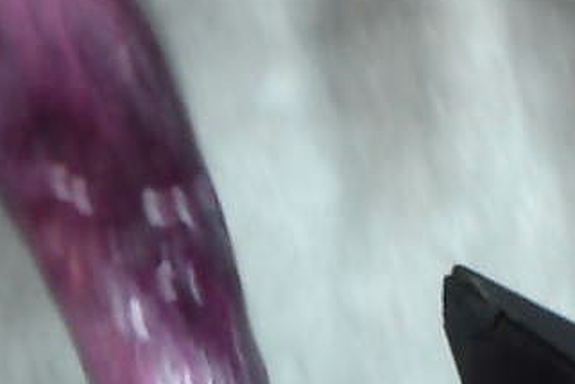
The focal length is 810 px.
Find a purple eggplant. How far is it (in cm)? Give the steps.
Location: (67, 103)
Endpoints: (49, 289), (221, 213)
Size in the image = √((221 − 49)² + (289 − 213)²) = 188 px
True size ≈ 3.4 cm
Depth = focal length × true size ÷ size in the image = 810 × 3.4 ÷ 188 = 14.6 cm
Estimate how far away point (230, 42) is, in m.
0.184
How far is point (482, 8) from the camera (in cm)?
19.7
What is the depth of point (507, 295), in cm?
11.9
